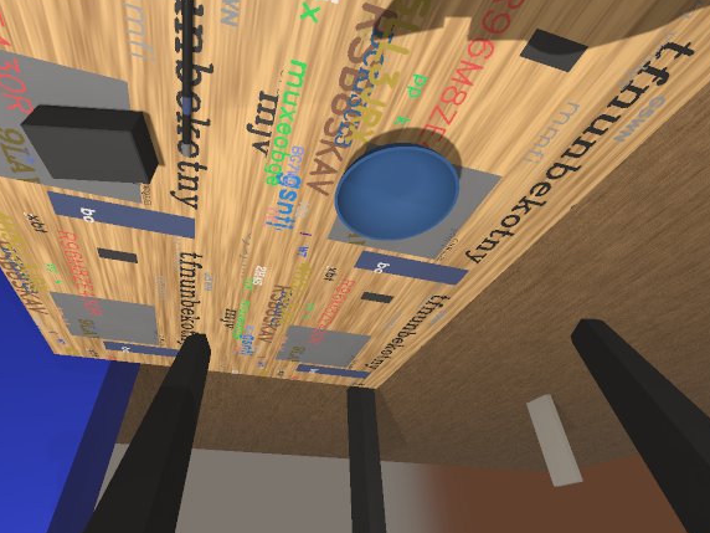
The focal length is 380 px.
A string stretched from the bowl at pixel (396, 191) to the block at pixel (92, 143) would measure 26.7 cm.
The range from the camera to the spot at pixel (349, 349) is 65.8 cm.
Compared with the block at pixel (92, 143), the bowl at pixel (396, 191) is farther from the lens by 9.8 cm.
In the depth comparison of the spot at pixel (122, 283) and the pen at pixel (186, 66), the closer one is the pen at pixel (186, 66).
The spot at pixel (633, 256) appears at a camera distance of 157.2 cm.
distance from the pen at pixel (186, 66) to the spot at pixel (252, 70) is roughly 4.7 cm
